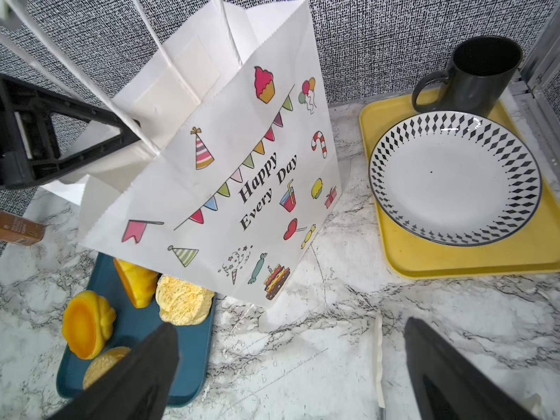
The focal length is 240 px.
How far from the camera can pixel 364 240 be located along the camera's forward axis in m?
0.36

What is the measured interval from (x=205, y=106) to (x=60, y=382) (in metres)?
0.52

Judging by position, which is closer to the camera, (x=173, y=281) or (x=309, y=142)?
(x=309, y=142)

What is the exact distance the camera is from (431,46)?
37.0cm

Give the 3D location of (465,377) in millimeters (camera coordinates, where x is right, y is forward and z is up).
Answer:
(52, 65, -44)

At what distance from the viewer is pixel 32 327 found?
1.592 feet

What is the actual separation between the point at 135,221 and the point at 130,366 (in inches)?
3.93

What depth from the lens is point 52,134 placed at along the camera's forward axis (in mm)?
167

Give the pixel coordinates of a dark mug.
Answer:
[479, 72]

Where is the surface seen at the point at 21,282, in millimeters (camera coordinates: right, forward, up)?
(-568, 546, -150)

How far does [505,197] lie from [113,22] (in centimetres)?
67.1

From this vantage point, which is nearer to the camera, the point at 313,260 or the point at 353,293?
the point at 353,293

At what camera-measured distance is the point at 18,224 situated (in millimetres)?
536

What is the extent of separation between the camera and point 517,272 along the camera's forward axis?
0.27 meters

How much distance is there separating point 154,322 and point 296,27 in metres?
0.43

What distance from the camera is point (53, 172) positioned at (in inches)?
6.61

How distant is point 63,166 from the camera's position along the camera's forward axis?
6.95 inches

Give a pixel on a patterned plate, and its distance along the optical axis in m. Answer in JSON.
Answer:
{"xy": [453, 175], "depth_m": 0.347}

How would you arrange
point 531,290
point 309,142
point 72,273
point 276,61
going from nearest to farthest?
point 276,61 → point 309,142 → point 531,290 → point 72,273

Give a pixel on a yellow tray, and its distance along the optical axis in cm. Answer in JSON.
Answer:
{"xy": [472, 262], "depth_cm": 30.1}
